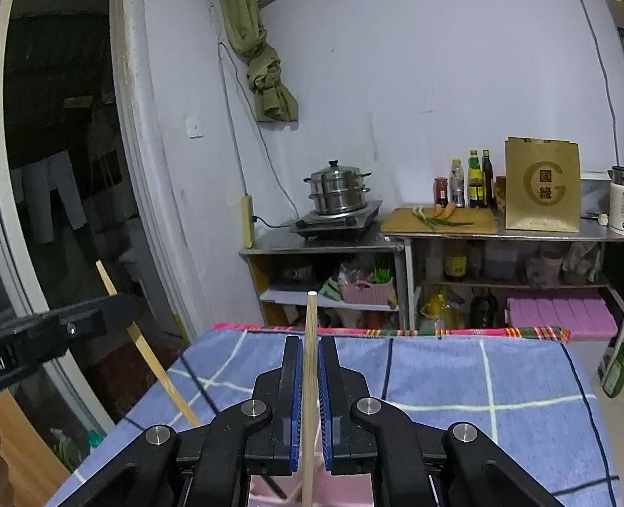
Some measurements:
1. How far off is the surface at 489,175 from whoever took this picture?
(A) 1.21 m
(B) 0.81 m
(C) 0.55 m
(D) 1.79 m
(A)
2. Of the surface at 170,213 and the surface at 340,210, which one is farther from the camera?
(A) the surface at 340,210
(B) the surface at 170,213
(A)
3. Are the camera and the surface at 508,66 separated by more than 2.2 m?
(A) Yes
(B) No
(B)
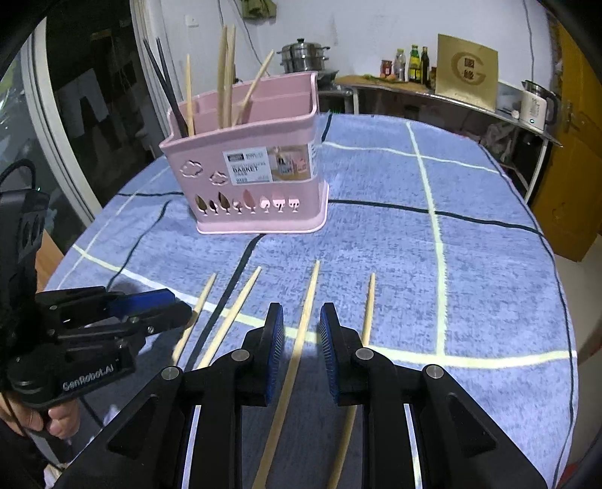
4. How far off is the surface at 162,143 from whoever took this picture?
(A) 0.44 m
(B) 0.28 m
(C) 0.18 m
(D) 0.11 m
(C)
5. Of the surface at 404,155 and the surface at 245,75, which one is farther from the camera?
(A) the surface at 404,155
(B) the surface at 245,75
(B)
6. Are the camera and the surface at 272,224 separated by more than 0.15 m?
(A) Yes
(B) No
(A)
